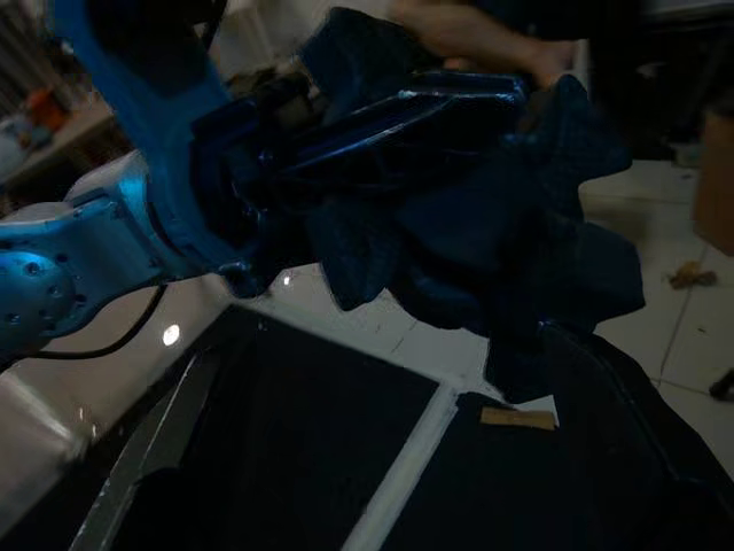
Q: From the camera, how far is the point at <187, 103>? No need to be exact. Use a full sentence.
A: The point at <187, 103> lies at roughly 15cm from the camera.
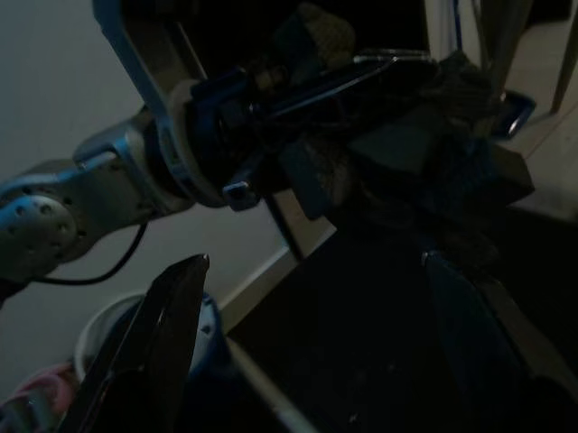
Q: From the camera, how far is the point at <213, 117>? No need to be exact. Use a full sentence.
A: The point at <213, 117> lies at roughly 15cm from the camera.
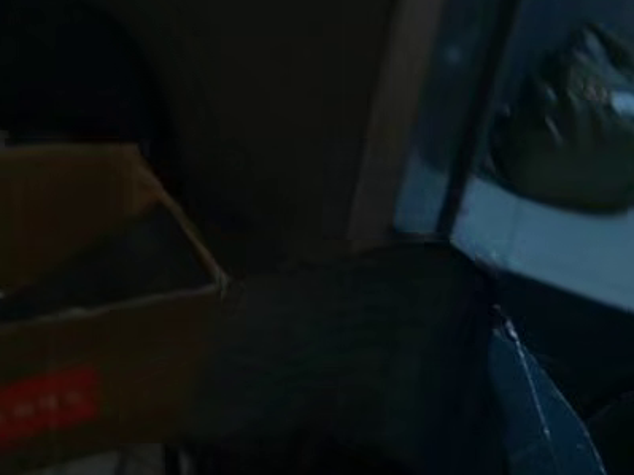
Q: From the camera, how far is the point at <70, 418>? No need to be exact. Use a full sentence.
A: The point at <70, 418> lies at roughly 57cm from the camera.
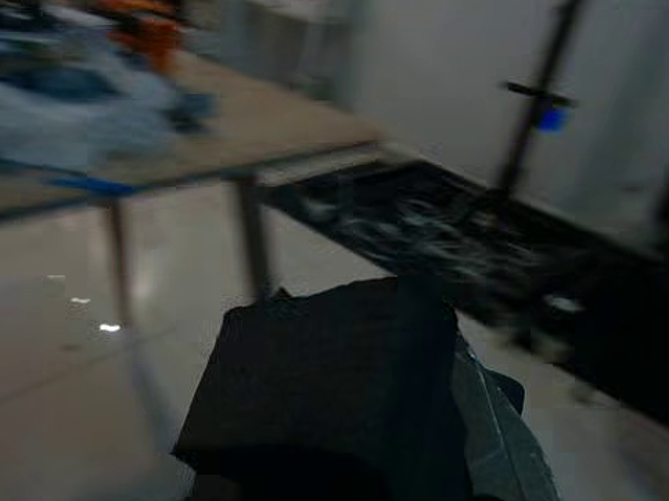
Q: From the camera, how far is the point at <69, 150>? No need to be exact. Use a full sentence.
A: The point at <69, 150> lies at roughly 49cm from the camera.
